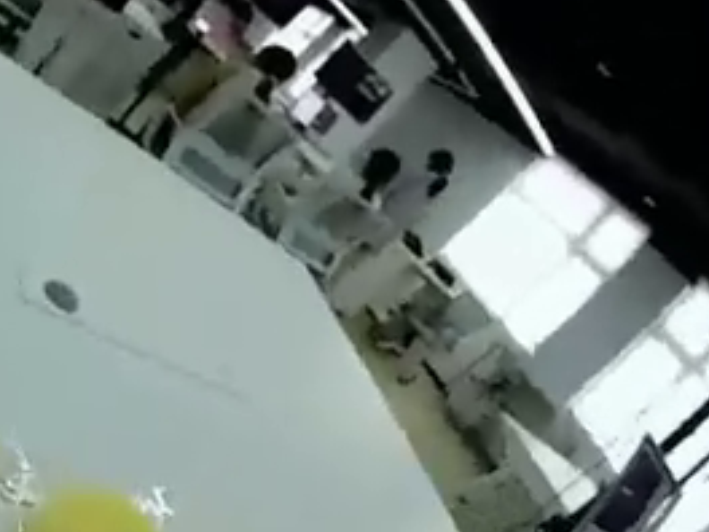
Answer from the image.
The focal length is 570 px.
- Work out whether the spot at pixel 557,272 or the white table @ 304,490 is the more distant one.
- the spot at pixel 557,272
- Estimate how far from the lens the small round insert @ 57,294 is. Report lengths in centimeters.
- About 48.6 cm from the camera.
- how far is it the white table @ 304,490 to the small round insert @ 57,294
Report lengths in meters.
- They're about 0.335 m apart.
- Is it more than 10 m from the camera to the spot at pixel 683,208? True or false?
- False.
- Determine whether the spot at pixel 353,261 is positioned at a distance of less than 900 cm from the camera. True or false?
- True.
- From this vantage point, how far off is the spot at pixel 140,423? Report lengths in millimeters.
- About 453 mm from the camera.
